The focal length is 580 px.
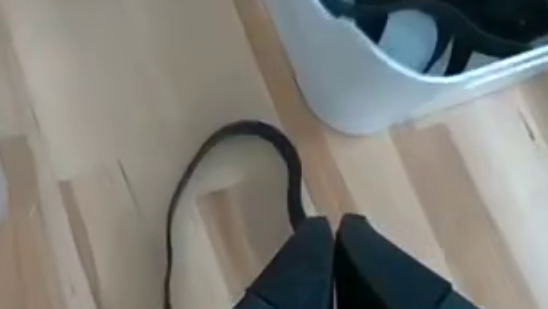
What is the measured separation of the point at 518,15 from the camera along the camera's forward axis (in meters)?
0.250

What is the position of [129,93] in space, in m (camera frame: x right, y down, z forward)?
(-0.058, -0.024, 0.232)

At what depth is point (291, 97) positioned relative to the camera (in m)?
0.245

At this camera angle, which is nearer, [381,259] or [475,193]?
[381,259]

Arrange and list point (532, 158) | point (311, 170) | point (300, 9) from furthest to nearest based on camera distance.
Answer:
point (532, 158)
point (311, 170)
point (300, 9)

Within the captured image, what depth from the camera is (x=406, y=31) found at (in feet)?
0.844

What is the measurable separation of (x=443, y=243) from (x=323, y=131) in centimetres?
6.8

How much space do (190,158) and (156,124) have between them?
0.75 inches

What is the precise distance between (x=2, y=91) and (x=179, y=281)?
0.325 ft

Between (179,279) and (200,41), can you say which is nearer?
(179,279)

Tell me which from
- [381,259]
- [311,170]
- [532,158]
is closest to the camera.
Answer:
[381,259]

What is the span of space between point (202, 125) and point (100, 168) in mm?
43

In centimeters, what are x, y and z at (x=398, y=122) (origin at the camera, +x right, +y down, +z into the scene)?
(5.2, -1.4, 24.2)

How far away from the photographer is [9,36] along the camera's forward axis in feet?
0.751

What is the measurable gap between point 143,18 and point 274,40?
0.182ft

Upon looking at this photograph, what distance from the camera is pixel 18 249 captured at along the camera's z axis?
209mm

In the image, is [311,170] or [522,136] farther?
[522,136]

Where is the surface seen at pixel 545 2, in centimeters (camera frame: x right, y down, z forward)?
(12.1, -6.8, 25.4)

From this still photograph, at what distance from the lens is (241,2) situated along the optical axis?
252 mm

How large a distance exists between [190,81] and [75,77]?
4.5 centimetres

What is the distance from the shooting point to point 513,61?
0.582ft

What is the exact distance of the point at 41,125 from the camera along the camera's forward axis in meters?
0.222

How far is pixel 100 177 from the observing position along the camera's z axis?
22.1cm
